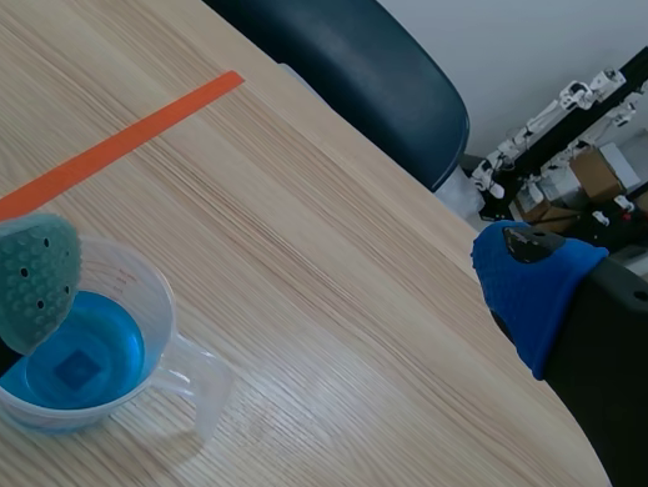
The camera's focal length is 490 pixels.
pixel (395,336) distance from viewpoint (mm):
438
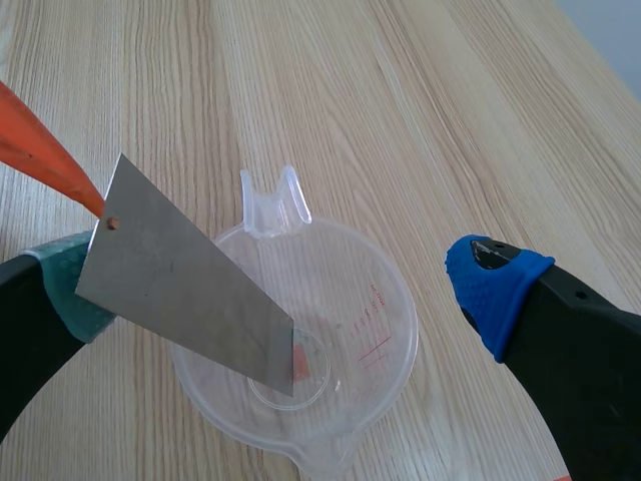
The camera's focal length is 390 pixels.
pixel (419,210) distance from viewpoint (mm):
287
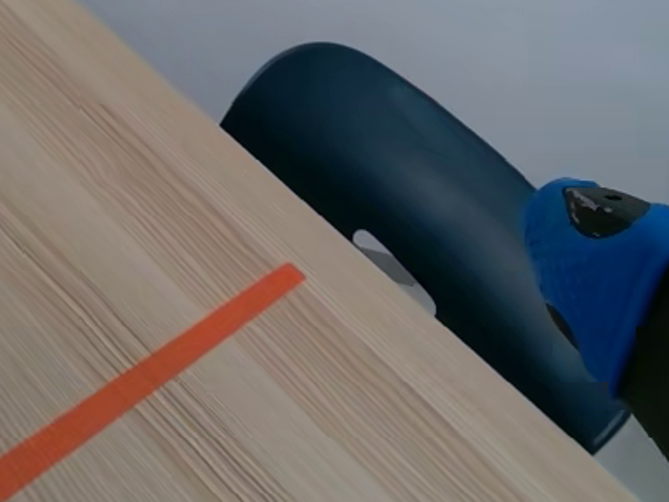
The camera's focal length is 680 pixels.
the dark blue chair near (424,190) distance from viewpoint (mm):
598
